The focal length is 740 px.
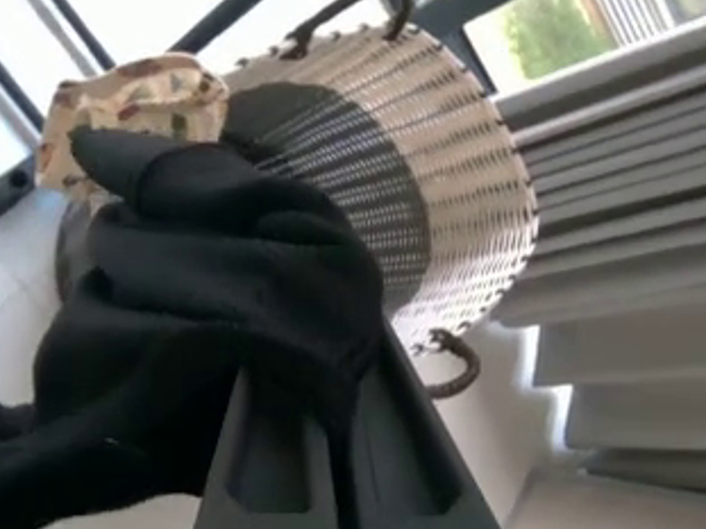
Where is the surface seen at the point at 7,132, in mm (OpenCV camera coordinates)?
(-452, -174, 927)

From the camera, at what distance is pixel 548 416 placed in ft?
5.427

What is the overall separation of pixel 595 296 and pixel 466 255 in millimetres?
493

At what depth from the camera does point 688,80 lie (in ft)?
3.585

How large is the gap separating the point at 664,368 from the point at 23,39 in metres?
1.203

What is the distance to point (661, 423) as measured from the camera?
1.470 m

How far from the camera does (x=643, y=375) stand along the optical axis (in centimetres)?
142.9

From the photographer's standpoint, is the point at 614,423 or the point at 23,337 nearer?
the point at 23,337

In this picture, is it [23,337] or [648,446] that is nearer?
[23,337]

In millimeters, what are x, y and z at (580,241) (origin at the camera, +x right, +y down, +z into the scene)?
(377, -35, 1299)

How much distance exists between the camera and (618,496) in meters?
1.464

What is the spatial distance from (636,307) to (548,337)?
0.758 ft

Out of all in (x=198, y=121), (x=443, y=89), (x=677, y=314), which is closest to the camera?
(x=198, y=121)

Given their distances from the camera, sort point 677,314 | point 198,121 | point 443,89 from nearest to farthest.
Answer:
point 198,121 < point 443,89 < point 677,314

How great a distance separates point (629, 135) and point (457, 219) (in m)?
0.363

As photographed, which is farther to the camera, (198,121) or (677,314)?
(677,314)

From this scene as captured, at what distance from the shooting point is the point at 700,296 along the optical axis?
1.261 metres

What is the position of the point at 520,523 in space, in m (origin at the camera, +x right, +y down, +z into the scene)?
(0.334, 0.519, 1.497)

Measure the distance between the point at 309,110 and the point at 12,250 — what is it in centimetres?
42.1

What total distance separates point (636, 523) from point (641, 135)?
713 mm

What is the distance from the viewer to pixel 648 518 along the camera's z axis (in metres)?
1.397

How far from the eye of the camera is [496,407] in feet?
5.045

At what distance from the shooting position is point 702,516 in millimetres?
1358
